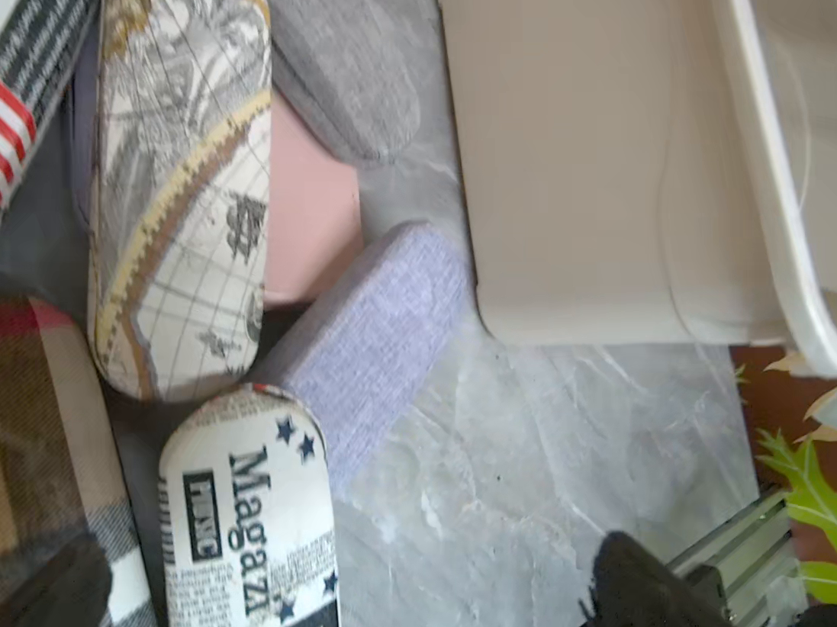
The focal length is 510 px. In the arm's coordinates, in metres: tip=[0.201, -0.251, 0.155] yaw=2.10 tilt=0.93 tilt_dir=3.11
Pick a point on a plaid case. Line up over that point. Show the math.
Plaid case: pixel (1, 442)
Spot straight below the gripper: (191, 510)
Offset right in the image: about -0.052 m
Offset up in the image: about 0.020 m
Image right, in the arm's axes = (cos(yaw), sin(yaw)) = (cos(2.10), sin(2.10)) = (-0.505, 0.863)
Image up, in the arm's axes = (-sin(yaw), cos(yaw)) = (-0.863, -0.505)
Move = offset right * image right + offset up * image up = -0.052 * (-0.505, 0.863) + 0.020 * (-0.863, -0.505) = (0.009, -0.055) m
New position = tip + move = (0.201, -0.251) + (0.009, -0.055) = (0.210, -0.306) m
Distance to move = sqrt(0.009^2 + (-0.055)^2) = 0.056 m
Lined up before the move (within 0.02 m)? 0.056 >= 0.02, so no
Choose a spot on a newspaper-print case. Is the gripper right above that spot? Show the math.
Newspaper-print case: pixel (250, 560)
Spot straight below the gripper: (191, 510)
Offset right in the image: about 0.020 m
Offset up in the image: about -0.015 m
Image right, in the arm's axes = (cos(yaw), sin(yaw)) = (cos(2.10), sin(2.10)) = (-0.505, 0.863)
Image up, in the arm's axes = (-sin(yaw), cos(yaw)) = (-0.863, -0.505)
Move = offset right * image right + offset up * image up = 0.020 * (-0.505, 0.863) + (-0.015) * (-0.863, -0.505) = (0.003, 0.025) m
New position = tip + move = (0.201, -0.251) + (0.003, 0.025) = (0.204, -0.226) m
Distance to move = sqrt(0.003^2 + 0.025^2) = 0.025 m
Lined up (within 0.02 m)? 0.025 >= 0.02, so no
